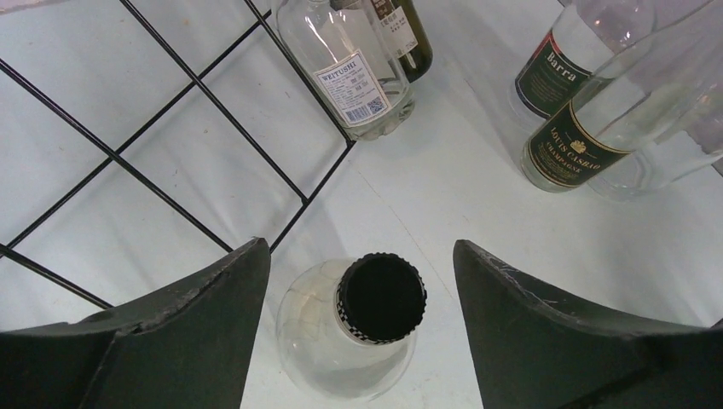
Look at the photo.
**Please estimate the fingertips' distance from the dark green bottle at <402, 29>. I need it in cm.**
about 32.2 cm

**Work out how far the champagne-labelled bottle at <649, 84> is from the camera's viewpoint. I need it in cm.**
about 29.1 cm

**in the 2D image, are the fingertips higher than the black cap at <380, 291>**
yes

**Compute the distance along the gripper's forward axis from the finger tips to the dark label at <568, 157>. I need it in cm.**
about 19.6 cm

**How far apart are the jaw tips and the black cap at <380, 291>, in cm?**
about 3.7 cm

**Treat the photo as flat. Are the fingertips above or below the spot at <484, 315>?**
above

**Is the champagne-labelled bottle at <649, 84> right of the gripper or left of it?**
right

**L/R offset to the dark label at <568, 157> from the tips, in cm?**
right: 21.5 cm

